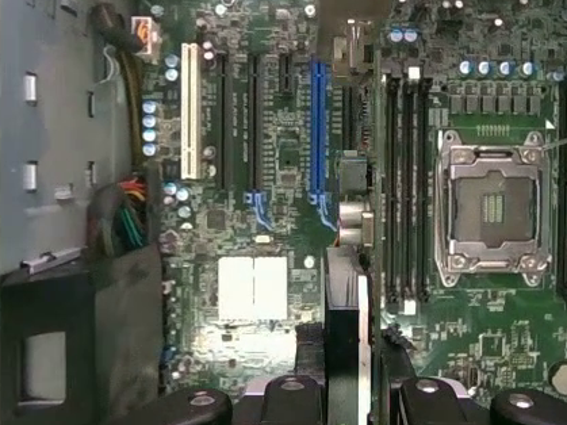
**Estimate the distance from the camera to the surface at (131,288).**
291 mm.

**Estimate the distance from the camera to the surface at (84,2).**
284 mm.

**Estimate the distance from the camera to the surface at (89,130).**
298 mm.

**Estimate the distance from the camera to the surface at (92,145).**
302 mm.

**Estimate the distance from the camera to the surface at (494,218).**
341 mm.

